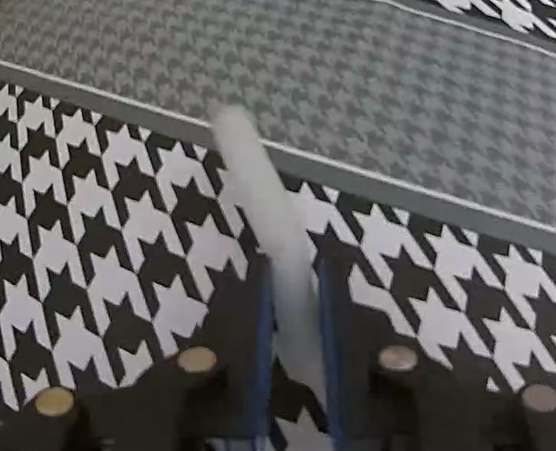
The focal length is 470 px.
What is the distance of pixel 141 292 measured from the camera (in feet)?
0.431

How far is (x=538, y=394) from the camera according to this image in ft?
0.226

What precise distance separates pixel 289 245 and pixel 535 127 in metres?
0.109

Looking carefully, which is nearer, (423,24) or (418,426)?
(418,426)

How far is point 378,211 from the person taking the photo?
0.143 metres

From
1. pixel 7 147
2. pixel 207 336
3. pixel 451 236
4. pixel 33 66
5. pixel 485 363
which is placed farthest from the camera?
pixel 33 66

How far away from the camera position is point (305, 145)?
0.156 metres

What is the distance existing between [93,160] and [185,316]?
0.067 meters

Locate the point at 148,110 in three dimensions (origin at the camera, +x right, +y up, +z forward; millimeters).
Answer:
(-48, 42, 165)

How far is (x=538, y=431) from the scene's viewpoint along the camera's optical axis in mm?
61

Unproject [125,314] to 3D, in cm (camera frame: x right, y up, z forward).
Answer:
(-4.3, -2.6, 12.8)

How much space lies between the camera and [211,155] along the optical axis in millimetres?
155

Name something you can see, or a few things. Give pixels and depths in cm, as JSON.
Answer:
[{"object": "white foam stick", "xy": [264, 195], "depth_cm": 13.6}]

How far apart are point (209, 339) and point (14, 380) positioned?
0.072 m

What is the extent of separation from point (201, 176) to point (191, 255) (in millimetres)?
29

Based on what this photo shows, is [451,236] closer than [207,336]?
No

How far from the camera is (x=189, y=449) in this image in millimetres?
68

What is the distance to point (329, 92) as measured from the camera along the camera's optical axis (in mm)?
169
